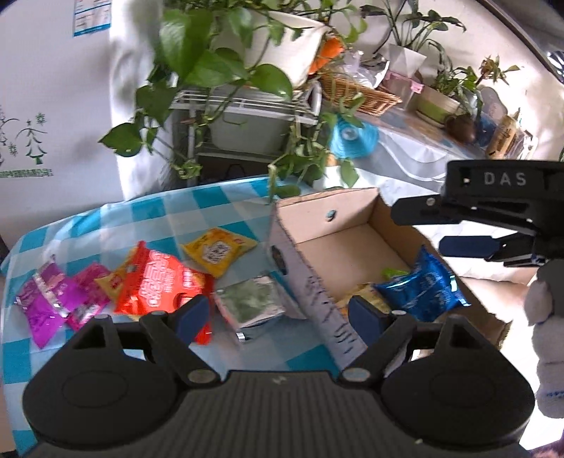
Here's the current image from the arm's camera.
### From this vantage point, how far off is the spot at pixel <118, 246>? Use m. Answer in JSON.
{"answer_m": 0.32}

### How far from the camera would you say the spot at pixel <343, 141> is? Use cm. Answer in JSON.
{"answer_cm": 48}

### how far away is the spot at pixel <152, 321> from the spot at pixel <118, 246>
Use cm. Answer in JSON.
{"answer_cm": 30}

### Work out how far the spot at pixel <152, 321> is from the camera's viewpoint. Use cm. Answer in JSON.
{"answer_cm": 9}

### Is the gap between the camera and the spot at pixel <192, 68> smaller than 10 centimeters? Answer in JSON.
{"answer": false}

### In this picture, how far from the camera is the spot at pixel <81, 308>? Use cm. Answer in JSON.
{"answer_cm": 22}

